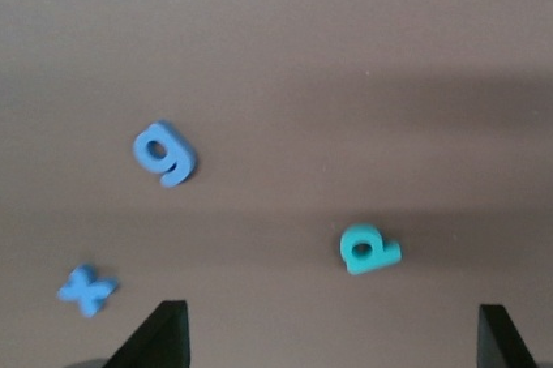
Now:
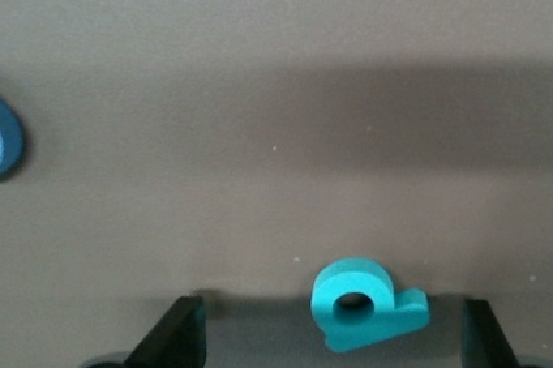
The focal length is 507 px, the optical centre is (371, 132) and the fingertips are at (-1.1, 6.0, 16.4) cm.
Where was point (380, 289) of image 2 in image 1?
[376, 242]
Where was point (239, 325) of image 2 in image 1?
[298, 259]
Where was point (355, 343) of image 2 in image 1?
[363, 269]
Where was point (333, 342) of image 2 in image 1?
[351, 269]
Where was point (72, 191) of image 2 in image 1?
[220, 185]
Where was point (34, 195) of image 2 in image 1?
[200, 188]
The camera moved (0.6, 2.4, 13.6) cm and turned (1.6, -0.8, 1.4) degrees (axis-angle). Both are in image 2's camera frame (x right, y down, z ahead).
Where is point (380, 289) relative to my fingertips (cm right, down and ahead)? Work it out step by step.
In image 1: (376, 242)
Lens distortion: small
Without the rotation = (376, 242) rotated by (-1.6, 0.8, -1.4) degrees = (386, 257)
Disparity in y = 257 - 289 = -32 px
Pixels from centre = 257 - 132 = 125 px
Depth = (focal length * move down - pixels from centre * move ahead) / disparity = (507 * 2.4 - 125 * 13.6) / (-32) = (1216.8 - 1700) / (-32) = -483.2 / (-32) = 15.1 cm
Right of the camera = (x - centre x) * depth / focal length = (380 - 371) * 15.1 / 507 = 0.3 cm
Down from the camera = (y - centre y) * depth / focal length = (289 - 132) * 15.1 / 507 = 4.7 cm
From the fingertips = (right, down, depth) - fingertips = (0.3, 4.7, 15.1) - (-1.1, 6.0, 16.4) = (1.4, -1.3, -1.3) cm
If I closed now, would that point be between the fingertips? maybe
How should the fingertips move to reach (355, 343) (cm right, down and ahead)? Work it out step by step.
In image 1: (363, 269)
Lens distortion: small
Without the rotation = (363, 269) rotated by (-1.6, 0.8, -1.4) degrees = (374, 284)
Disparity in y = 284 - 343 = -59 px
Pixels from centre = 284 - 132 = 152 px
Depth = (focal length * move down - pixels from centre * move ahead) / disparity = (507 * 2.4 - 152 * 13.6) / (-59) = (1216.8 - 2067.2) / (-59) = -850.4 / (-59) = 14.4 cm
Right of the camera = (x - centre x) * depth / focal length = (355 - 371) * 14.4 / 507 = -0.5 cm
Down from the camera = (y - centre y) * depth / focal length = (343 - 132) * 14.4 / 507 = 6.0 cm
From the fingertips = (right, down, depth) - fingertips = (-0.5, 6.0, 14.4) - (-1.1, 6.0, 16.4) = (0.6, 0.0, -2.0) cm
If I closed now, would that point be between the fingertips? yes
